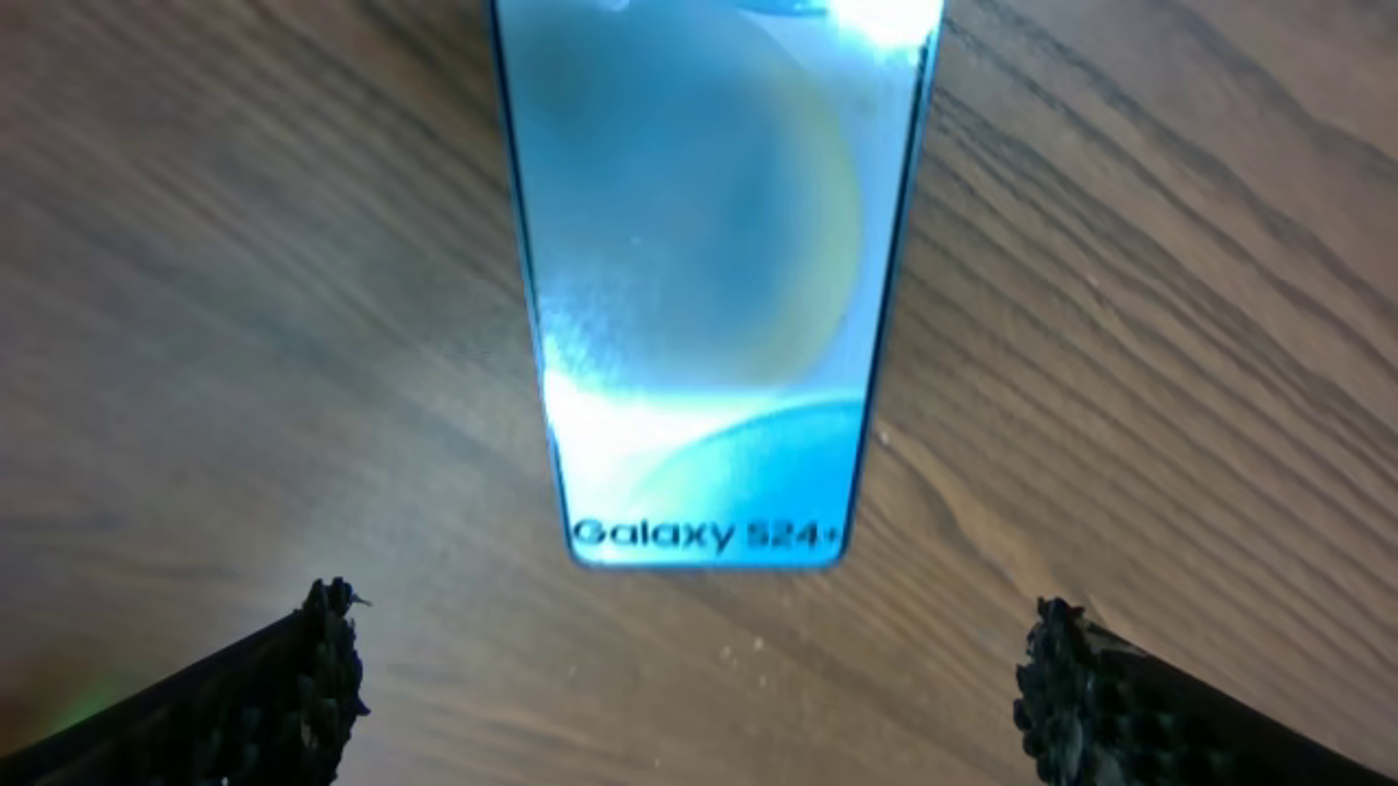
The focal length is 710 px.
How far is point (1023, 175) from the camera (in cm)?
14.4
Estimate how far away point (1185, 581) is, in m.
0.211
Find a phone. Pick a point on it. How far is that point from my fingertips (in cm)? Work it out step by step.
Where the fingertips would meet: pixel (694, 645), depth ≈ 9.5 cm
Phone: pixel (715, 116), depth ≈ 12.9 cm
Ahead = object depth − fingertip depth = 12.9 − 9.5 = 3.4 cm
Right of the fingertips ≈ 0.4 cm
Down from the fingertips ≈ -8.4 cm
Total distance = √(ahead² + right² + down²) = √(3.4² + 0.4² + (-8.4)²) = 9.1 cm
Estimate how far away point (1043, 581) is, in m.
0.211
